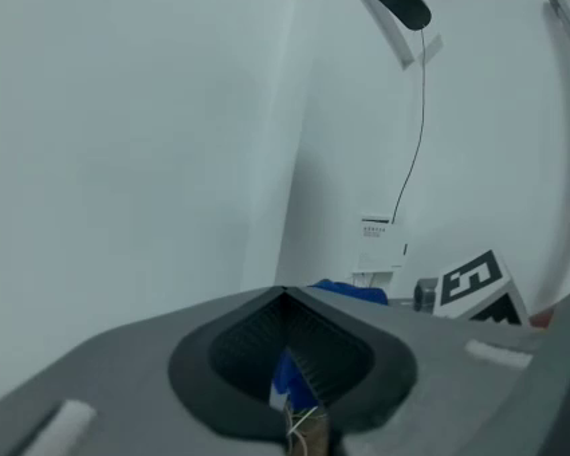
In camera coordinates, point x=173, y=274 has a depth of 15.9 inches.
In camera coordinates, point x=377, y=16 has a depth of 19.5 inches.
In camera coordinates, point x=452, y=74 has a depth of 24.2 inches.
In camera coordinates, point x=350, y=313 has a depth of 3.3 inches.
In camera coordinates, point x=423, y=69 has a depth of 27.3 inches.
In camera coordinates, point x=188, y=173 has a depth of 14.4 inches.
